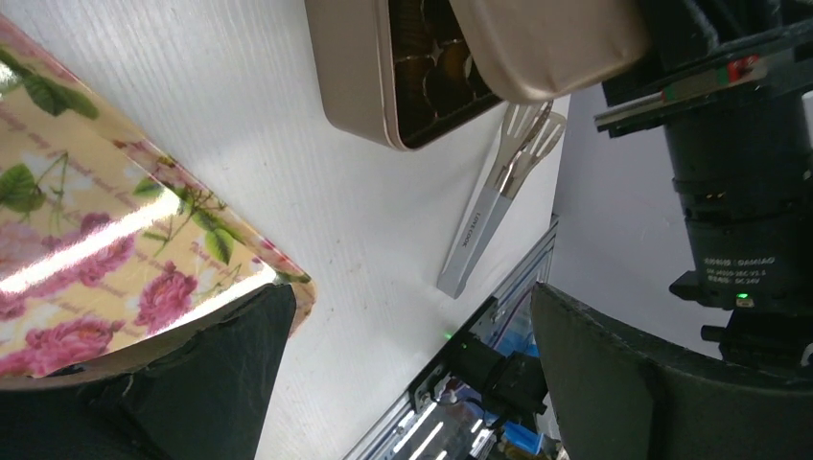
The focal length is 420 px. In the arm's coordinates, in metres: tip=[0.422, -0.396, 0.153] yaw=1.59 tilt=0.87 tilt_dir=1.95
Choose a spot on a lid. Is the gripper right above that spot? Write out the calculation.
Lid: at (548, 45)
Where the gripper would land: (223, 173)
Gap right in the image ≈ 0.087 m
Gap up in the image ≈ 0.068 m
Image right, in the arm's axes = (cos(yaw), sin(yaw)) = (cos(1.59), sin(1.59)) = (-0.019, 1.000)
Image up, in the arm's axes = (-sin(yaw), cos(yaw)) = (-1.000, -0.019)
Move = gap right · image right + gap up · image up = 0.087 · (-0.019, 1.000) + 0.068 · (-1.000, -0.019) = (-0.070, 0.086) m
New position = tip + move = (0.422, -0.396) + (-0.070, 0.086) = (0.352, -0.310) m
Length of the move = √((-0.070)² + 0.086²) = 0.111 m
Lined up (within 0.02 m)? 0.111 ≥ 0.02, so no
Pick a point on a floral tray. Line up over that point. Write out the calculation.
Floral tray: at (130, 253)
Where the gripper would land: (223, 173)
Gap right in the image ≈ -0.056 m
Gap up in the image ≈ -0.021 m
Image right, in the arm's axes = (cos(yaw), sin(yaw)) = (cos(1.59), sin(1.59)) = (-0.019, 1.000)
Image up, in the arm's axes = (-sin(yaw), cos(yaw)) = (-1.000, -0.019)
Move = gap right · image right + gap up · image up = -0.056 · (-0.019, 1.000) + (-0.021) · (-1.000, -0.019) = (0.022, -0.056) m
New position = tip + move = (0.422, -0.396) + (0.022, -0.056) = (0.444, -0.452) m
Length of the move = √(0.022² + (-0.056)²) = 0.060 m
Lined up before moving (within 0.02 m)? 0.060 ≥ 0.02, so no
